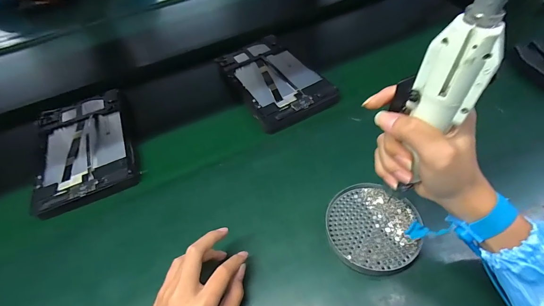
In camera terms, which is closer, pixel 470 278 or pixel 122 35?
pixel 470 278

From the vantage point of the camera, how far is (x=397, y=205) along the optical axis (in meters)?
0.376

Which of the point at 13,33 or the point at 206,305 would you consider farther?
the point at 13,33

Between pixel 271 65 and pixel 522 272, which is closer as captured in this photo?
pixel 522 272

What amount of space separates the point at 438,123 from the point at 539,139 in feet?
1.143

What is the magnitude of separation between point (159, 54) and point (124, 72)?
6.79 inches

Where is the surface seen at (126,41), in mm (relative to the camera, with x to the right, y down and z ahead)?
(-619, -473, 1231)

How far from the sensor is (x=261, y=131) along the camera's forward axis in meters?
0.490

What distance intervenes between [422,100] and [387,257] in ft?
0.668

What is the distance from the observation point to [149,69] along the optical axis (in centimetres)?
136.2

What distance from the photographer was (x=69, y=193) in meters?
0.443

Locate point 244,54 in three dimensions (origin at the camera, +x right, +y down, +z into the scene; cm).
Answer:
(-6.0, -21.3, 62.5)

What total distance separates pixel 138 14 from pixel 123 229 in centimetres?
108.8

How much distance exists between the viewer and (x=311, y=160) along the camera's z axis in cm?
45.3

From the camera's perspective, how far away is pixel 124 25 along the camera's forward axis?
1183 millimetres

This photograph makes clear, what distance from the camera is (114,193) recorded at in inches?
17.43

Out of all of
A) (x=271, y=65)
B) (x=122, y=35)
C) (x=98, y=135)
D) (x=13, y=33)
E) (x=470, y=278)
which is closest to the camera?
(x=470, y=278)

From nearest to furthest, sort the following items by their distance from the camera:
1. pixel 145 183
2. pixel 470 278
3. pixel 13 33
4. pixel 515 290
pixel 515 290
pixel 470 278
pixel 145 183
pixel 13 33

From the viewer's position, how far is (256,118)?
0.504m

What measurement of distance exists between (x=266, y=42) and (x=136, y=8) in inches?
31.45

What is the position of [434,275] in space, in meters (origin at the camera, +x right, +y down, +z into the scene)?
(0.189, 0.142, 0.337)

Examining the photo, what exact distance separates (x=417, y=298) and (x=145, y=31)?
135.7 cm

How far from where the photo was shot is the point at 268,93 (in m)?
0.537
